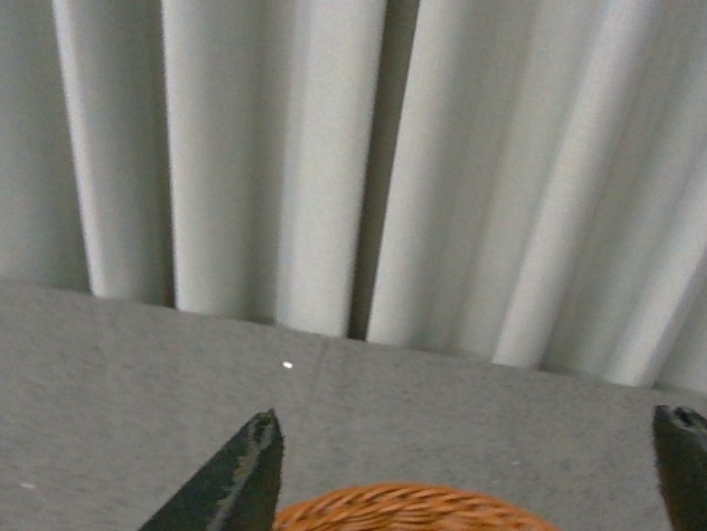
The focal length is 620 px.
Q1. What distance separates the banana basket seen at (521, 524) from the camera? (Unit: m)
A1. about 0.321 m

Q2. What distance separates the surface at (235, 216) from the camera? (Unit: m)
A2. about 0.527 m

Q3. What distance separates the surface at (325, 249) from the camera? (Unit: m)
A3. about 0.514 m

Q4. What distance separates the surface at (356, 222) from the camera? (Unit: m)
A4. about 0.496 m

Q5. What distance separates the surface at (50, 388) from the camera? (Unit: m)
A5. about 0.466 m

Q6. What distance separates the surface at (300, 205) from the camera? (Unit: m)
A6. about 0.510 m

